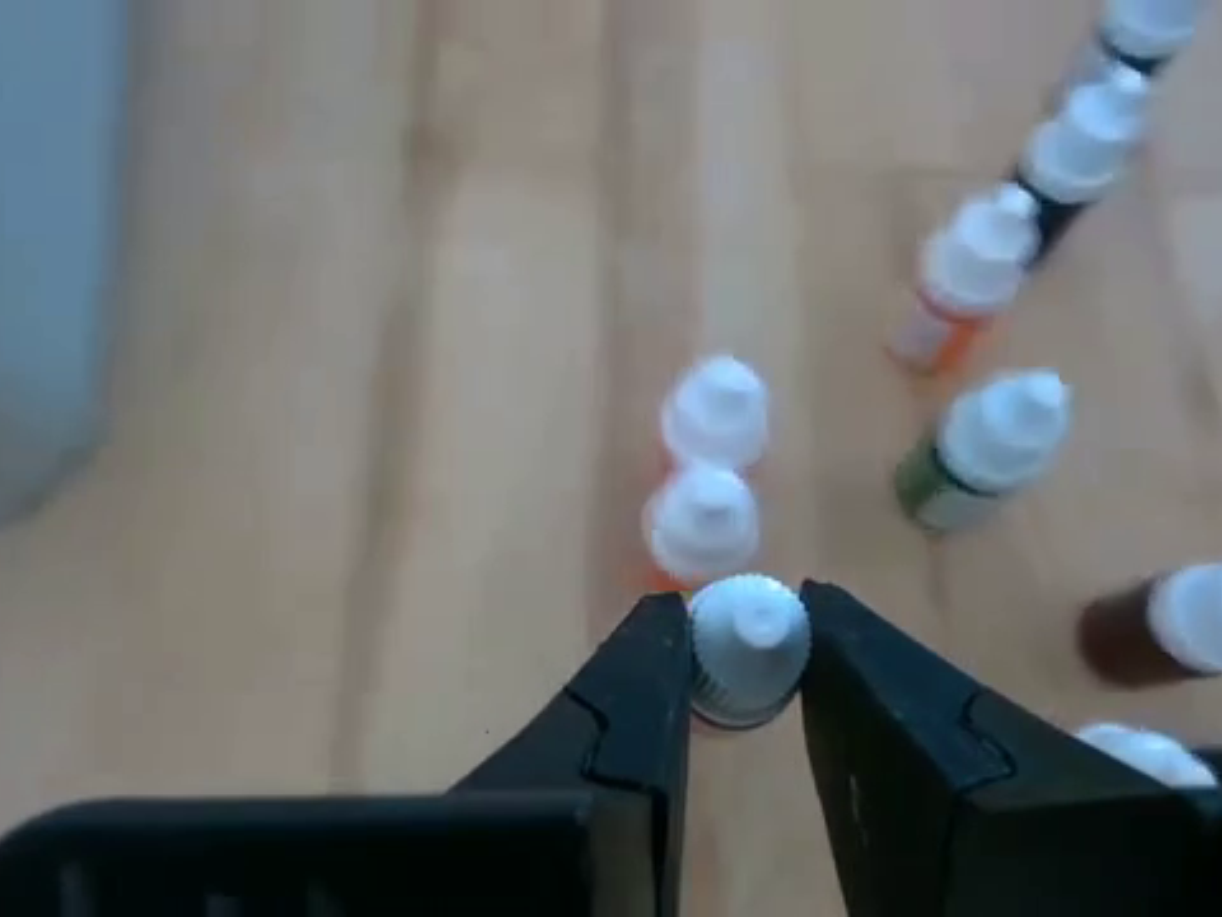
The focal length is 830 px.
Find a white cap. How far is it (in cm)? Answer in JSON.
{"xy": [749, 625], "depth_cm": 9.3}
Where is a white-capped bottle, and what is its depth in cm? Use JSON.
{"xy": [976, 253], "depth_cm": 15.1}
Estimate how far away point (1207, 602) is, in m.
0.13
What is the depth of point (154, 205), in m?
0.19
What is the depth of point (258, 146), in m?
0.20
